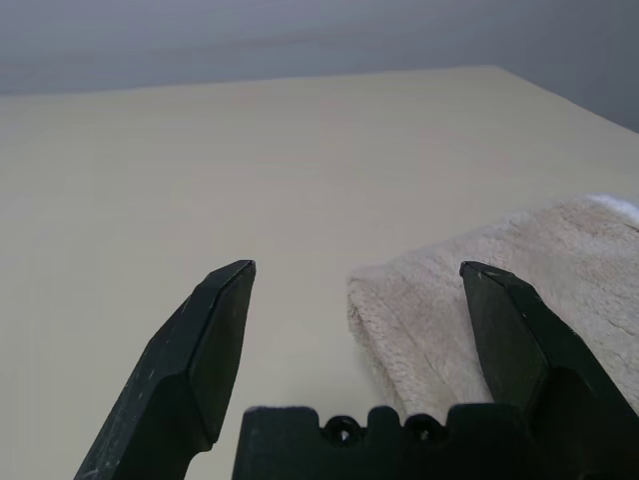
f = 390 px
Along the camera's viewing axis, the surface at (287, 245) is 0.326 m out.
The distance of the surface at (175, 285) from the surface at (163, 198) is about 0.157 m.
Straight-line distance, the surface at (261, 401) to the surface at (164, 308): 0.104 m.
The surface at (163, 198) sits 0.412 m from the camera.
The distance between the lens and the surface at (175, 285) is 0.288 m.
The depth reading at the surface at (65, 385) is 0.217 m.
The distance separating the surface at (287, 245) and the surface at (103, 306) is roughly 0.142 m.
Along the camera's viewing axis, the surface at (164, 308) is 0.267 m out.
